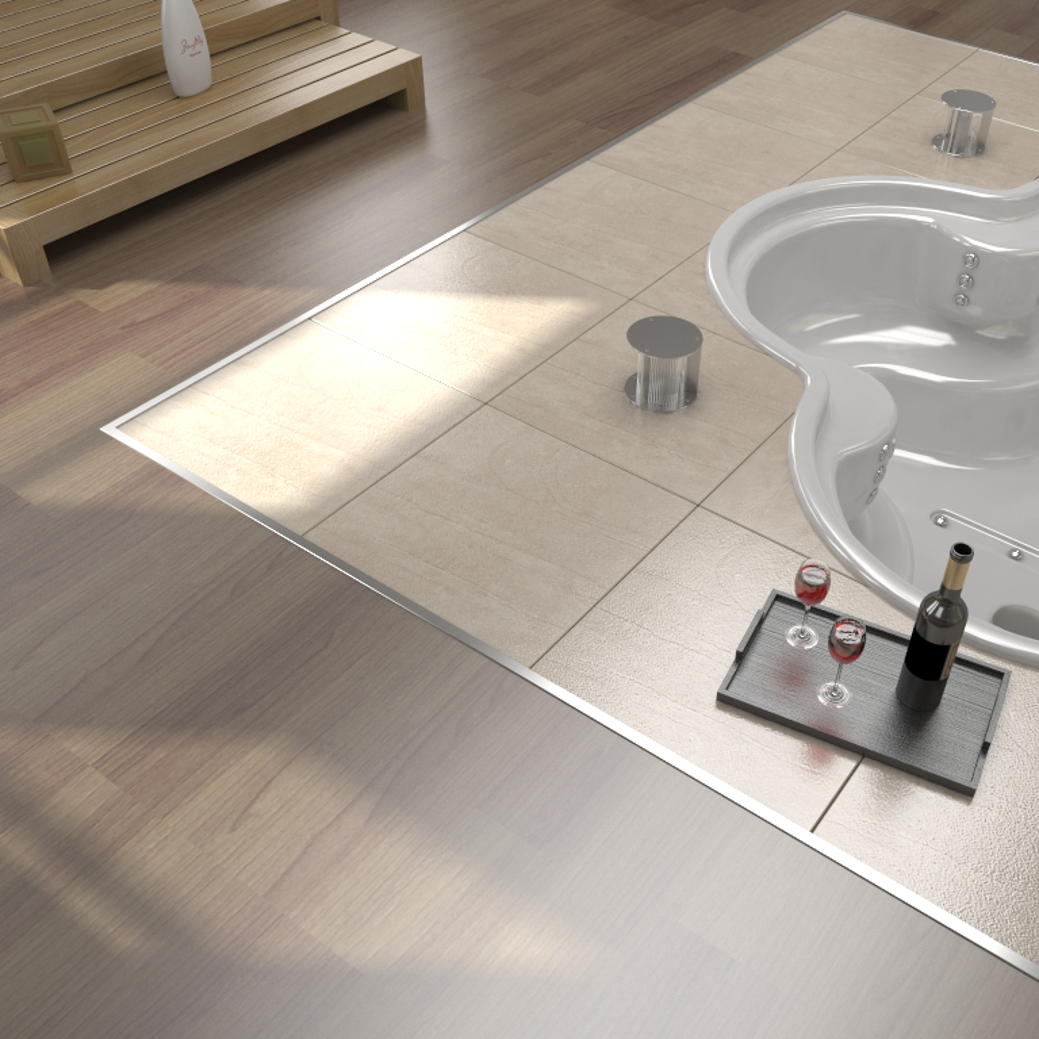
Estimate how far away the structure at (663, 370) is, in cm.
238.9
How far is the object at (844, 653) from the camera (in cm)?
179.3
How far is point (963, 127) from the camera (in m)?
3.27
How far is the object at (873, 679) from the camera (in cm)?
185.4
